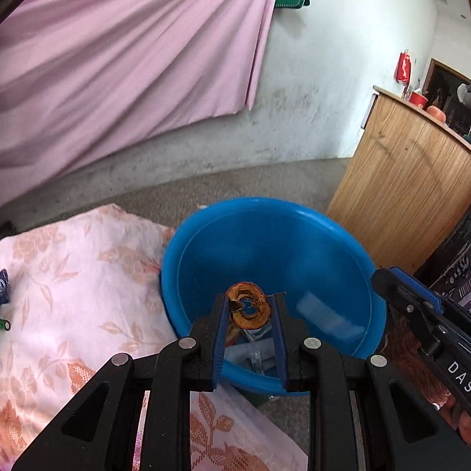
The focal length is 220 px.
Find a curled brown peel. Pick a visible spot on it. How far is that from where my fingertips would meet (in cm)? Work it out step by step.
Where the fingertips would meet: at (246, 302), depth ≈ 13.1 cm
Curled brown peel: at (238, 293), depth ≈ 12.9 cm
Ahead = object depth − fingertip depth = 12.9 − 13.1 = -0.2 cm
Right of the fingertips ≈ -0.4 cm
Down from the fingertips ≈ -0.6 cm
Total distance = √(ahead² + right² + down²) = √((-0.2)² + (-0.4)² + (-0.6)²) = 0.7 cm
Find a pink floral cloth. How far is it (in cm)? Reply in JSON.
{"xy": [65, 331], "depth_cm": 11.7}
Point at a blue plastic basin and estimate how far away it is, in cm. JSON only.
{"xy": [279, 246], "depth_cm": 37.6}
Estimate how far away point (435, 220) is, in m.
0.474
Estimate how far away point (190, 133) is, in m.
0.994
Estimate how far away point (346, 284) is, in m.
0.303
